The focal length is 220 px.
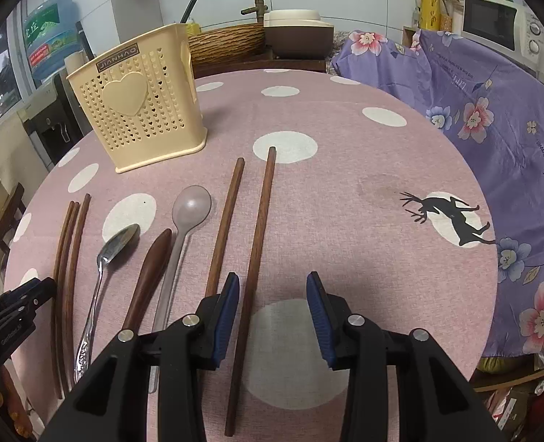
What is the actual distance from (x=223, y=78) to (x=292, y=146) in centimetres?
39.9

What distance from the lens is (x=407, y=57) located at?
0.518 metres

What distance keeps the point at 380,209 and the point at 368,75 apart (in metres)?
0.642

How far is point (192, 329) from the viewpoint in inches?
2.75

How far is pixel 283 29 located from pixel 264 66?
0.154 meters

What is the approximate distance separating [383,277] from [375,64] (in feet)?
2.373

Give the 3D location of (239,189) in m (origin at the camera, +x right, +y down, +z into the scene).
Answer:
(-0.030, -0.029, 0.202)

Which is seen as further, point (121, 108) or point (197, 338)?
point (121, 108)

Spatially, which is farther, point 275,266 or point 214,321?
point 275,266

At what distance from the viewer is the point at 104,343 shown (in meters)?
0.113

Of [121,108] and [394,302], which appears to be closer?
[394,302]

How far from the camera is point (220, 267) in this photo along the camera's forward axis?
15.1 cm

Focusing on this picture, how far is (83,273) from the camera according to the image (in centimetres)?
15.3

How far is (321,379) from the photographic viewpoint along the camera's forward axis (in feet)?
0.328

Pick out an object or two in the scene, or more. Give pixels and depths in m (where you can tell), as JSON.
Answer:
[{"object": "brown-handled utensil", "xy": [151, 266], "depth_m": 0.144}, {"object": "purple floral cloth", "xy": [490, 132]}, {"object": "wicker basket", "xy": [228, 41], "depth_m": 0.592}, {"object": "cream perforated utensil holder", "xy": [138, 107], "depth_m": 0.189}, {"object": "translucent spoon", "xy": [192, 204], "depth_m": 0.175}, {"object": "microwave", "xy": [496, 19]}]

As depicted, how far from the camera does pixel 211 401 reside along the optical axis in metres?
0.094

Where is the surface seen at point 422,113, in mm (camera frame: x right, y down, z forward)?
(552, -393, 611)

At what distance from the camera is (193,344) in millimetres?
65
